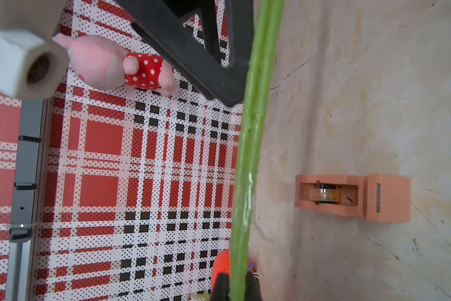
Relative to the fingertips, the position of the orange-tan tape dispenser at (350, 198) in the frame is higher.
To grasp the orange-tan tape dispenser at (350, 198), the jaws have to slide right.
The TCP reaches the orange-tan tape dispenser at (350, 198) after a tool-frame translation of 14.1 cm to the right, 4.7 cm down and 13.5 cm forward.
